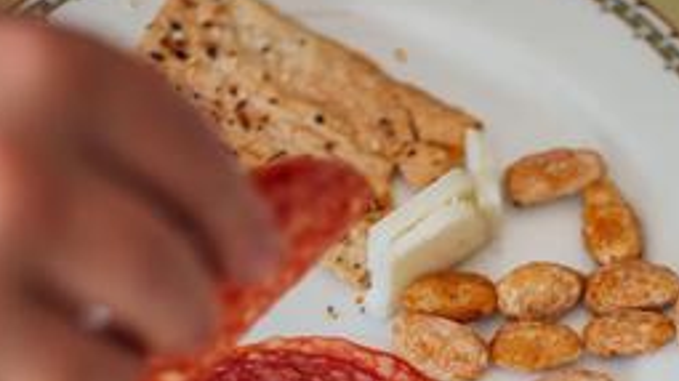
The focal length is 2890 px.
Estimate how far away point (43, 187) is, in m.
0.435
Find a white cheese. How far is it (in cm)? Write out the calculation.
Location: (432, 230)
Edge pixels: (368, 299), (491, 171)
Span in pixels = sqrt((491 - 368)^2 + (299 - 171)^2) = 178 px
Actual span: about 4.0 cm
Depth = focal length * actual span / span in pixels = 2890 * 4.0 / 178 = 64.9 cm
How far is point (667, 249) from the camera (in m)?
0.659
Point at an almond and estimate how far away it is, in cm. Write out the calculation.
Location: (552, 174)
Edge pixels: (507, 187), (603, 161)
Span in pixels = sqrt((603 - 507)^2 + (187 - 161)^2) = 99 px
Actual span: about 2.3 cm
Depth = focal length * actual span / span in pixels = 2890 * 2.3 / 99 = 67.1 cm
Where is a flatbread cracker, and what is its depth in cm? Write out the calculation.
Location: (299, 94)
Edge pixels: (163, 6), (432, 179)
Span in pixels = sqrt((432 - 163)^2 + (179 - 6)^2) = 320 px
Actual span: about 7.6 cm
Depth = focal length * actual span / span in pixels = 2890 * 7.6 / 320 = 68.6 cm
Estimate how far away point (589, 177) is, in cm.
66.3
